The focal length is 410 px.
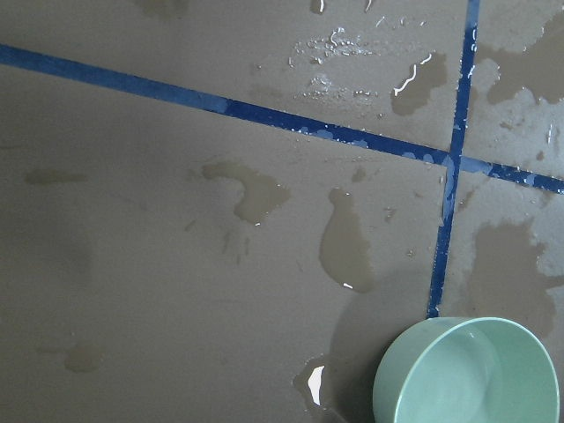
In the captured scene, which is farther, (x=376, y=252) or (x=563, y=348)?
(x=563, y=348)

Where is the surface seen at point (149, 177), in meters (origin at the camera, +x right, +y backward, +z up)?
(-0.073, -0.226, 0.020)

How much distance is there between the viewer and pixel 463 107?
0.935 feet

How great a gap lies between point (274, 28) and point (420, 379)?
0.793ft

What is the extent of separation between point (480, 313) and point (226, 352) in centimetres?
18.2

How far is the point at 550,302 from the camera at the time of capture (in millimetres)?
310

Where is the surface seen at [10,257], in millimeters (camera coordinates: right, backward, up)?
(-138, -208, -22)

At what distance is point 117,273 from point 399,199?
7.06 inches

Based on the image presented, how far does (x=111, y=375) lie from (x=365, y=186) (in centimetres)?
18.6

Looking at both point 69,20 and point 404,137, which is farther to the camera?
point 404,137

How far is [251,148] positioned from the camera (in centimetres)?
24.3

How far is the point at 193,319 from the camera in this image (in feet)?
0.771

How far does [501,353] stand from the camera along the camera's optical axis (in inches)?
10.80

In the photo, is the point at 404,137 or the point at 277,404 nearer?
the point at 277,404

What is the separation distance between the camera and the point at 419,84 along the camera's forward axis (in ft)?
0.901

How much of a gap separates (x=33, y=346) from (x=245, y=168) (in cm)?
14.7

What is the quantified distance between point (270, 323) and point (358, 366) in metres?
0.067

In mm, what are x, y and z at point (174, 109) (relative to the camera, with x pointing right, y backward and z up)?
(-61, -229, 58)

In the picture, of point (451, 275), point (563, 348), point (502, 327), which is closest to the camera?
point (502, 327)

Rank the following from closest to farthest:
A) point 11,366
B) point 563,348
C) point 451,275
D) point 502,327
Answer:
point 11,366 < point 502,327 < point 451,275 < point 563,348

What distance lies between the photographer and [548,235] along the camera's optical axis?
30.9 cm

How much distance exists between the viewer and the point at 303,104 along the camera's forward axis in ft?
0.825

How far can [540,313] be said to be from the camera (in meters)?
0.308
